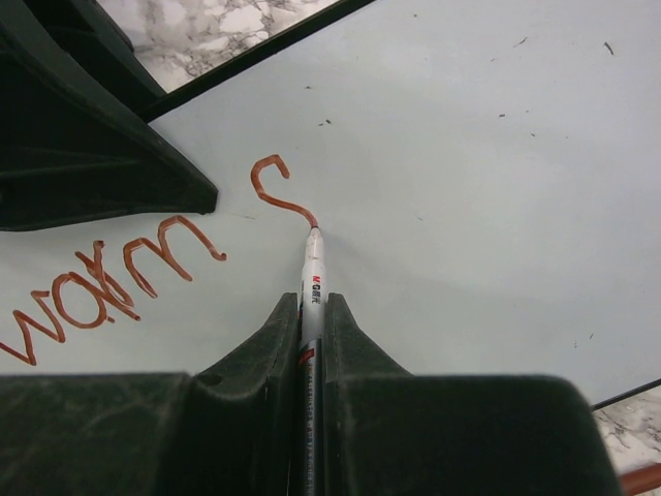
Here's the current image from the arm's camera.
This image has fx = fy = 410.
What's the camera depth reading for the surface at (264,86)? Answer: 154 millimetres
what depth is the surface at (247,283) at Answer: 196 millimetres
Which one's further back, the surface at (491,450) or the surface at (548,209)? Answer: The surface at (548,209)
hey which is further back, the surface at (111,90) or the surface at (332,237) Answer: The surface at (332,237)
How much distance separates the camera from the surface at (387,266)? Answer: 201 millimetres
